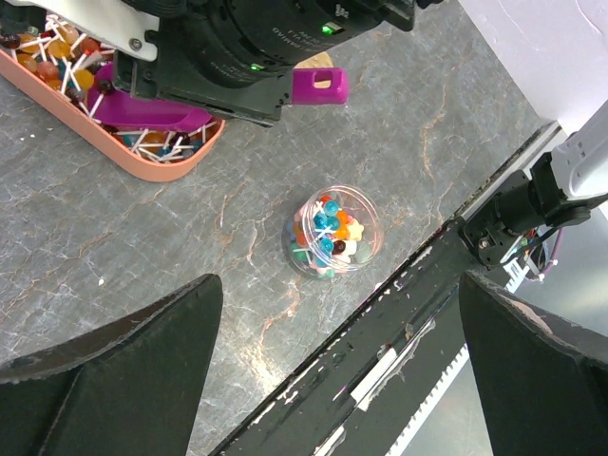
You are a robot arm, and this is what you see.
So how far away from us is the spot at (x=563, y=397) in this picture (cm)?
7
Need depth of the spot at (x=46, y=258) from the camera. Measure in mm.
329
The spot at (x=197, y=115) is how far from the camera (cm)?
33
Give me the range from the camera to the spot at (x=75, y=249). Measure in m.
0.34
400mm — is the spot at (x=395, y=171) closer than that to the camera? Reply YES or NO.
NO
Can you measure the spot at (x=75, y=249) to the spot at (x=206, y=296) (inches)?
10
